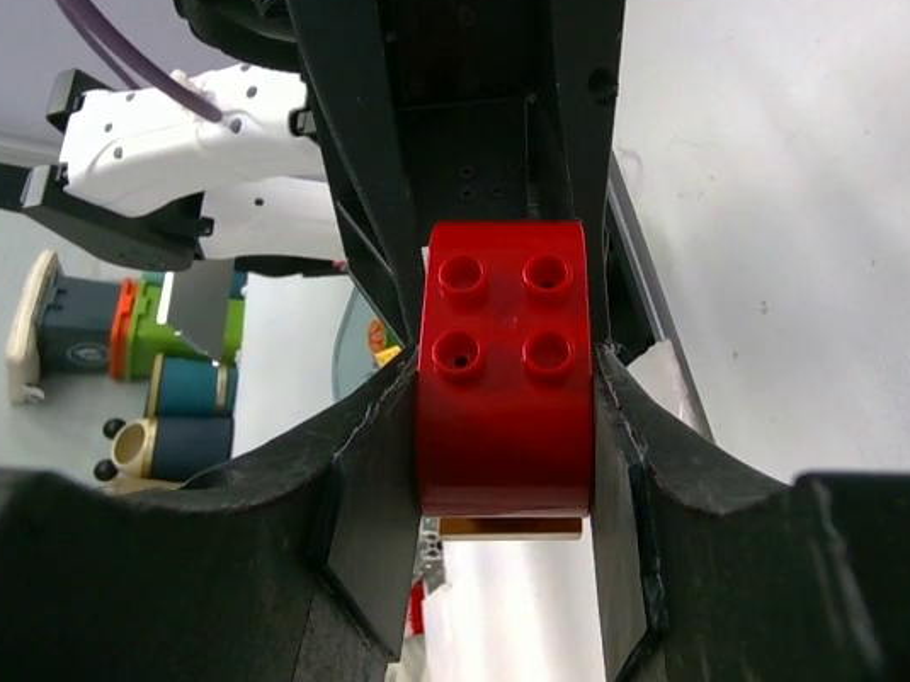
The estimate for the length of the red lego is 0.057 m.
The physical width of the red lego comes out to 0.031 m.
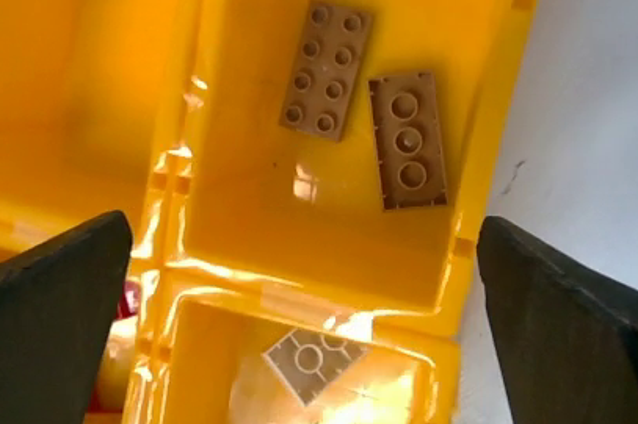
The estimate for the length of the brown lego at column 402, row 100 is 0.062 m.
The physical width of the brown lego at column 402, row 100 comes out to 0.029 m.
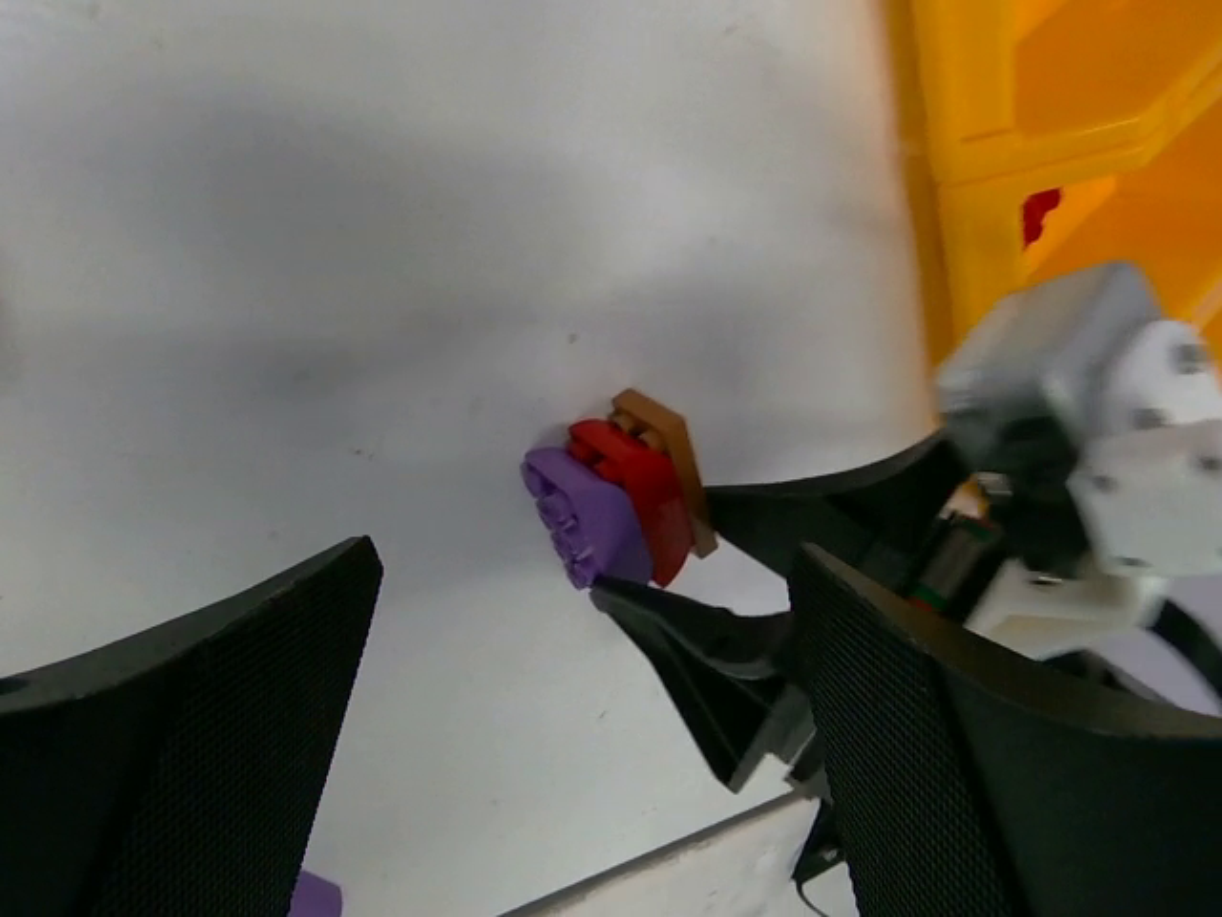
The estimate for the length of the purple brick at column 587, row 514 is 0.048 m.
The physical width of the purple brick at column 587, row 514 comes out to 0.030 m.
